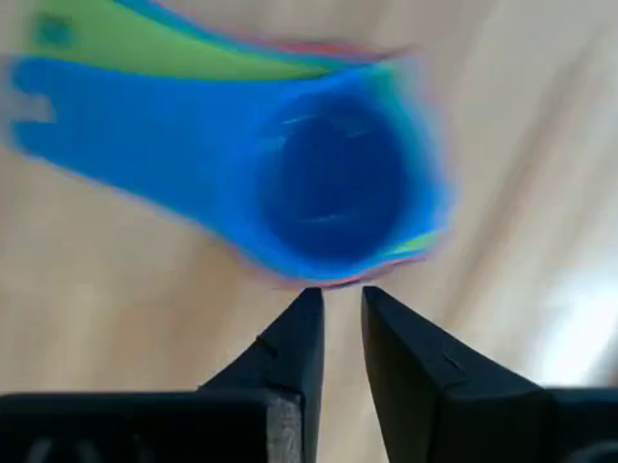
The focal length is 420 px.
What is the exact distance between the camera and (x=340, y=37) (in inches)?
7.25

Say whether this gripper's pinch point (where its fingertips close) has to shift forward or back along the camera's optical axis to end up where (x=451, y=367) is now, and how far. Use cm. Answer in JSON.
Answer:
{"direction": "back", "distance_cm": 4.4}

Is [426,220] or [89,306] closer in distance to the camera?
[426,220]

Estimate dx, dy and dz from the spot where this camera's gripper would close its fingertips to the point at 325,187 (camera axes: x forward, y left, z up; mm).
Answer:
(46, 4, 35)

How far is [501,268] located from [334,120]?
13.6 cm

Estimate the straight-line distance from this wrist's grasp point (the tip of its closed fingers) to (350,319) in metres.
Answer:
0.118

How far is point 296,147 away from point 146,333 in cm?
12.7

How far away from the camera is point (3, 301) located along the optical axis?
196 millimetres

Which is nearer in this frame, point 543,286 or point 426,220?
point 426,220

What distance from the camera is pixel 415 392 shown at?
70 millimetres

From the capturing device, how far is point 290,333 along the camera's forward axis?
0.077 meters

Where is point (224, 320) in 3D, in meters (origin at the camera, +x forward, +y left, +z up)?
(0.214, 0.043, -0.046)

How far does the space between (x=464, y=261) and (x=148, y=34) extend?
185 mm

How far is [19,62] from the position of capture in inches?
6.70

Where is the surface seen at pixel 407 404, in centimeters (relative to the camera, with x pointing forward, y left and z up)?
(7.3, -1.7, -3.0)

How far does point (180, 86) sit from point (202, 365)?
13.9 cm

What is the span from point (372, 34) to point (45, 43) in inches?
5.41

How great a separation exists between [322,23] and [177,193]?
0.325ft

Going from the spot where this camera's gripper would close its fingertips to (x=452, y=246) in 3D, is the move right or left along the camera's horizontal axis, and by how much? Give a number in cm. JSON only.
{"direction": "right", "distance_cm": 6.5}

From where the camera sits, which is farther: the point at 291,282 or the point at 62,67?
the point at 291,282

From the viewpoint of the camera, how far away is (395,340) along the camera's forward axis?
0.078 meters

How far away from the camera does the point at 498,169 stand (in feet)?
0.691

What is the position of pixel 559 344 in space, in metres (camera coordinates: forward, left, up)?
(0.245, -0.147, -0.066)

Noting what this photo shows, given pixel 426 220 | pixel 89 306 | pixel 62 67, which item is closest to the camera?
pixel 426 220

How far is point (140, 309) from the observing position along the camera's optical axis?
0.207 m

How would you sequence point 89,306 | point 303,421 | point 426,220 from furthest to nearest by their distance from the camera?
point 89,306
point 426,220
point 303,421

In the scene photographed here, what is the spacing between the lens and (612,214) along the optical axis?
226mm
